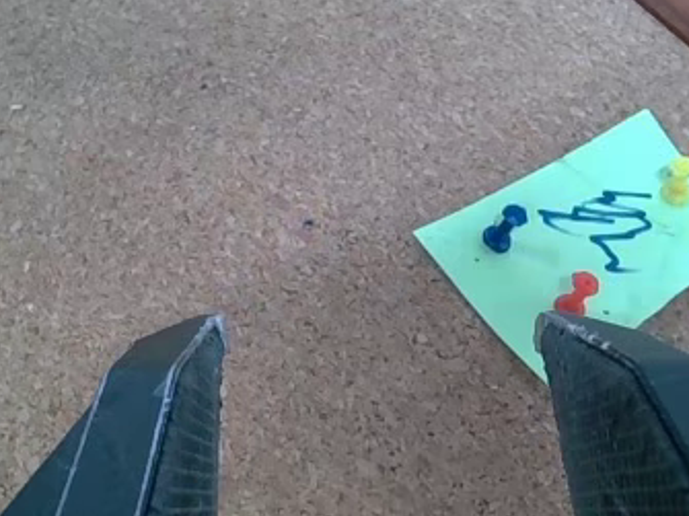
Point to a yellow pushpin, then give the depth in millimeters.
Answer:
(675, 177), 214 millimeters

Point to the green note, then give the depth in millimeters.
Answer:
(589,237), 206 millimeters

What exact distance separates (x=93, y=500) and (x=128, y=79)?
0.630ft

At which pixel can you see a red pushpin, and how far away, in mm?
[576, 290], 197 mm

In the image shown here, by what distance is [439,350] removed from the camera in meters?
0.19

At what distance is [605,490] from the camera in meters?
0.08

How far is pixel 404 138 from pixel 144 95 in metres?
0.08

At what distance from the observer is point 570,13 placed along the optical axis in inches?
9.92

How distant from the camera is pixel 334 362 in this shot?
0.19m

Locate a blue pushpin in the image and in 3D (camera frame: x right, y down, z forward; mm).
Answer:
(502, 229), at (40, -7, 204)

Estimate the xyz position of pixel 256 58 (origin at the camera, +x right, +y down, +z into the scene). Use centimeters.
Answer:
(-2.6, -5.9, 24.2)

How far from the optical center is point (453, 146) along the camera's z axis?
223 mm

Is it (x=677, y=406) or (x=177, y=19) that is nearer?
(x=677, y=406)

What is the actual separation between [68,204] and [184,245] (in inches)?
1.36

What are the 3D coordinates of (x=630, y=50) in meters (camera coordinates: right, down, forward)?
(0.085, -0.062, 0.243)

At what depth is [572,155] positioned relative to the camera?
0.22 m

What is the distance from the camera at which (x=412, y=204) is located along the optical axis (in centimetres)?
21.3

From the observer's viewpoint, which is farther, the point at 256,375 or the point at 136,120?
the point at 136,120

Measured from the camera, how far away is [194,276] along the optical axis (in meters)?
0.20

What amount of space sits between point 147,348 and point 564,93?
0.586 feet

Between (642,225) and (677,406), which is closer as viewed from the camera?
(677,406)
